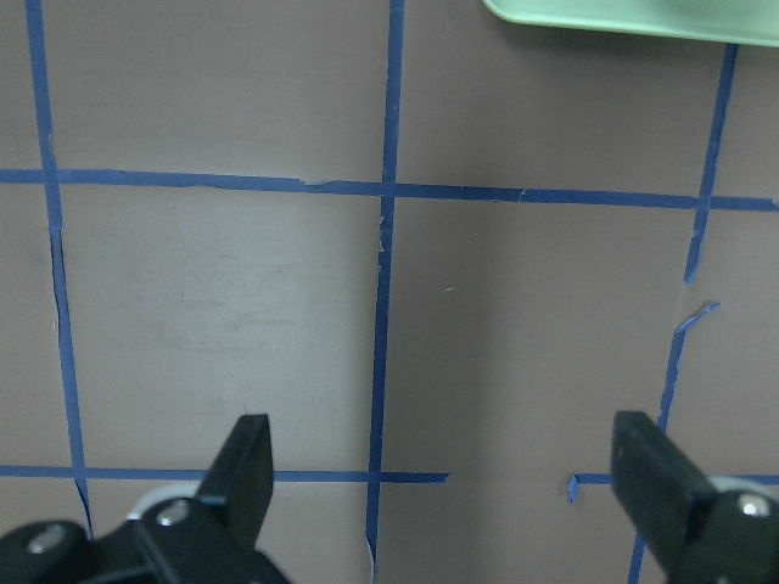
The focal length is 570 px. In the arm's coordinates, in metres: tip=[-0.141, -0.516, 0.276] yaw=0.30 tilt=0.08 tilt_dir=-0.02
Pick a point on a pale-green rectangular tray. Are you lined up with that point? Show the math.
Pale-green rectangular tray: pixel (728, 21)
Where the gripper would land: (396, 258)
Offset right in the image ≈ 0.236 m
Offset up in the image ≈ 0.163 m
Image right, in the arm's axes = (cos(yaw), sin(yaw)) = (cos(0.30), sin(0.30)) = (0.955, 0.296)
Image up, in the arm's axes = (-sin(yaw), cos(yaw)) = (-0.296, 0.955)
Move = offset right · image right + offset up · image up = 0.236 · (0.955, 0.296) + 0.163 · (-0.296, 0.955) = (0.177, 0.226) m
New position = tip + move = (-0.141, -0.516) + (0.177, 0.226) = (0.036, -0.290) m
Distance to move = √(0.177² + 0.226²) = 0.287 m
Lined up (within 0.02 m)? 0.287 ≥ 0.02, so no
